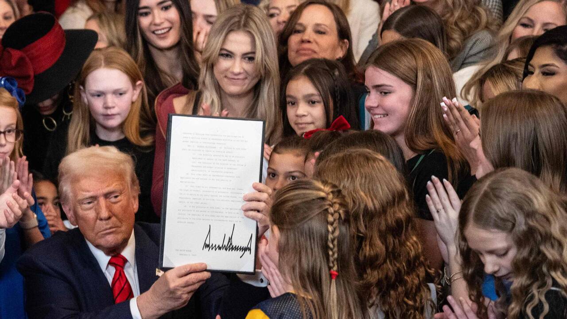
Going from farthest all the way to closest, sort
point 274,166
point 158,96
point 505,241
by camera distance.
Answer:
1. point 158,96
2. point 274,166
3. point 505,241

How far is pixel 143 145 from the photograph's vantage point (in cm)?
477

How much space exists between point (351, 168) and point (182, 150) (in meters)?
0.67

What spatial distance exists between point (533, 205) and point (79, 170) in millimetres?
1926

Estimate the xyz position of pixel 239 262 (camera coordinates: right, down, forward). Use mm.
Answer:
(-172, 405, 3014)

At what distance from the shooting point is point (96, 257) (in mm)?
3365

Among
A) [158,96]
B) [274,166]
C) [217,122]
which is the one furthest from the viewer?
[158,96]

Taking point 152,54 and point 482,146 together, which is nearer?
point 482,146

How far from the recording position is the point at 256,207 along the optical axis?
2.95 meters

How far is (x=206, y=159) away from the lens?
296 centimetres

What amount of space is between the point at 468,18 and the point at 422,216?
79.6 inches

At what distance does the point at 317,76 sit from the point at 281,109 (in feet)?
1.18

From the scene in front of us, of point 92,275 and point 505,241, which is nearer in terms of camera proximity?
point 505,241

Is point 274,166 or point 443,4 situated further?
point 443,4

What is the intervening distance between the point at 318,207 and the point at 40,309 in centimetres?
139

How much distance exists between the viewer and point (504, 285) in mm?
2703

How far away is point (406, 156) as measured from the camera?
3650 millimetres

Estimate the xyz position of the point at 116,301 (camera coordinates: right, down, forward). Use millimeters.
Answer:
(-721, 614, 3297)

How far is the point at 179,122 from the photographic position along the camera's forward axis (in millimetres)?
2955

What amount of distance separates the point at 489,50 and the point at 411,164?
1.63 metres

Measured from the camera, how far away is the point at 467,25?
4902 millimetres

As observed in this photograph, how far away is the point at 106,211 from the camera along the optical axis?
3311mm

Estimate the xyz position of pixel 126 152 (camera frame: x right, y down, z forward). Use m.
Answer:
(-0.98, -0.05, 4.73)
